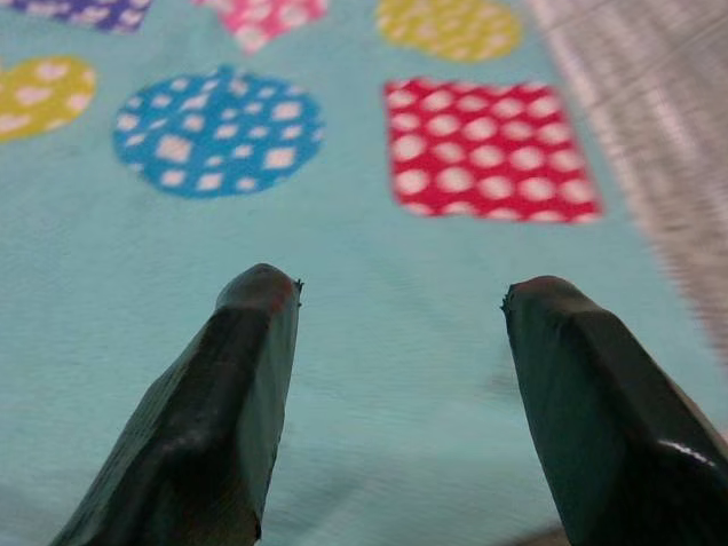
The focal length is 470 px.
The distance between the lens and pixel [102, 314] is 0.211 m.
Looking through the camera, pixel [469, 421] is about 0.191 m away.
The 3D distance between pixel [469, 421] and pixel [68, 42] comes to 0.379 m.
The actual distance between pixel [102, 314] and pixel [25, 183] is close to 0.105 m.
